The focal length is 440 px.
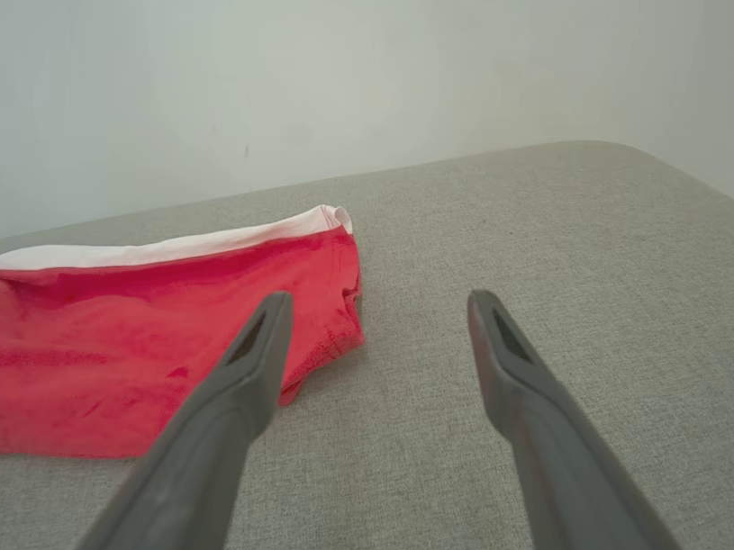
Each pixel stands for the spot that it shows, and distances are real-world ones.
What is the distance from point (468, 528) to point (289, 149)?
52.0 centimetres

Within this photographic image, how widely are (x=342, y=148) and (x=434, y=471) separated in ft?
1.60

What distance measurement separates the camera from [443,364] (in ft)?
0.74

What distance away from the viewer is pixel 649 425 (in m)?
0.18

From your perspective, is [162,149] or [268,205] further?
[162,149]

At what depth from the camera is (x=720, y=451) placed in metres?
0.17

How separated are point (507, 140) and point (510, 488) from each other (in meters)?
0.52

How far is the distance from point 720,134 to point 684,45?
158 mm

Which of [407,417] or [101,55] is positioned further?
[101,55]

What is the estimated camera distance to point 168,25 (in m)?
0.51

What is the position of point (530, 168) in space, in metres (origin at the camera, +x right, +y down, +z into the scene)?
(0.156, -0.101, 0.410)

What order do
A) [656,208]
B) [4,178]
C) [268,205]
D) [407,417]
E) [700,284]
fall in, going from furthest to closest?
[4,178] > [268,205] > [656,208] > [700,284] > [407,417]

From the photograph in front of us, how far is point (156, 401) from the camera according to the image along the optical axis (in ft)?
0.70

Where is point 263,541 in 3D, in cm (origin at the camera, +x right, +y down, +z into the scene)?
(-3.9, 10.2, 17.5)

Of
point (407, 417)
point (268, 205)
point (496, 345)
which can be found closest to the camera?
point (496, 345)

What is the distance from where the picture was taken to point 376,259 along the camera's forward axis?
1.016 feet

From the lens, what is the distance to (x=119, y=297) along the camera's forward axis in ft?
0.92

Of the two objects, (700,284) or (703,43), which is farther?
(703,43)

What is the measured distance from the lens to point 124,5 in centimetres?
49.4

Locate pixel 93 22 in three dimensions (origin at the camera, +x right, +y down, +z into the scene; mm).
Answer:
(-312, -288, 501)

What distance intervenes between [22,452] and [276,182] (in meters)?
0.45

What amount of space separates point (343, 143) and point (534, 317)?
0.42 metres

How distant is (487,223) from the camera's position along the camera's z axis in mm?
329
